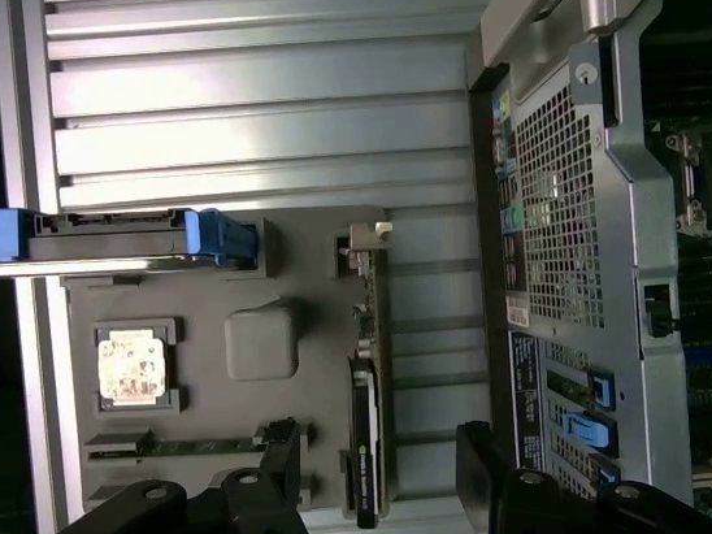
Pixel <584, 438> is how far from pixel <519, 187>? Measure in centimeters. Number only.

14.7

camera to pixel <508, 217> distance pls
Measure in centimeters. Number only.

32.7

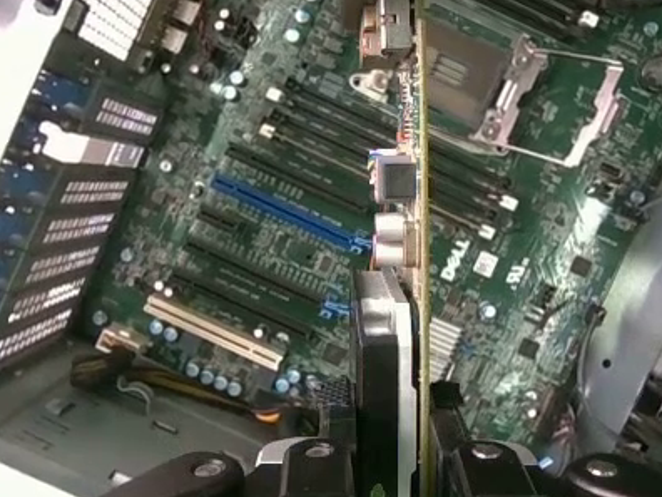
Pixel <196, 410> is how far from pixel <57, 345>? Measure in centimeters. Number only.

8.7

camera to pixel <196, 410> distance pls
Measure in centimeters. Number only.

38.5

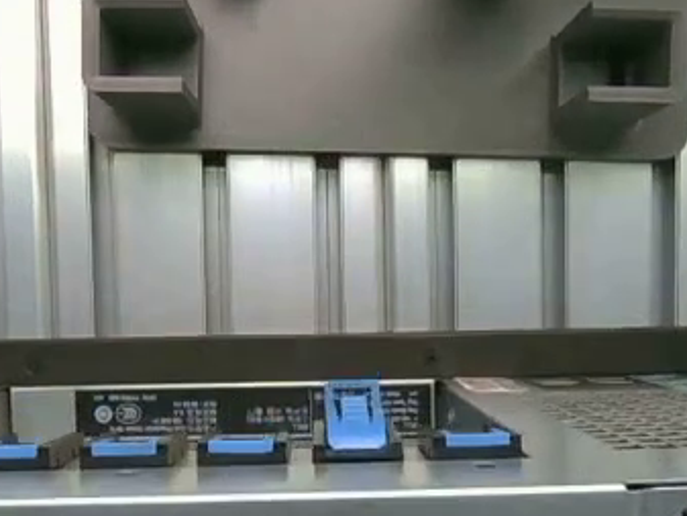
Pixel <239, 27> is how far from pixel <13, 141>? Measure in centimeters. Number only.

8.9

camera to pixel <129, 445> distance pls
Measure in centimeters. Number only.

13.6

